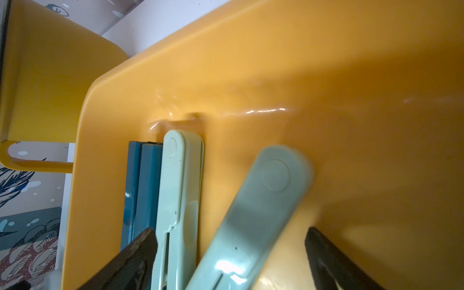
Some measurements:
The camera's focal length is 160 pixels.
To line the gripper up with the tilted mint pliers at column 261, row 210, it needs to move 1.7cm right.
